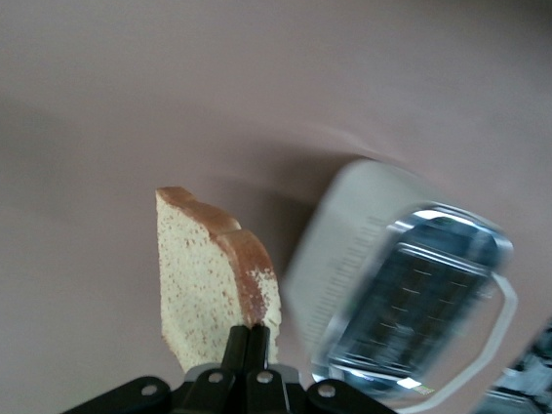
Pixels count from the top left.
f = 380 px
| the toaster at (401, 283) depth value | 394 millimeters |
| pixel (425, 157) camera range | 540 millimeters |
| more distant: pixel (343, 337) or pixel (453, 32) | Pixel (453, 32) |
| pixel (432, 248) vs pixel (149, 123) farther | Pixel (149, 123) |
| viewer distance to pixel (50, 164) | 447 millimeters |
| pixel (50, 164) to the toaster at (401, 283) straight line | 425 millimeters |
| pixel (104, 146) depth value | 451 millimeters |
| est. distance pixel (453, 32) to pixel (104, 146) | 455 millimeters |
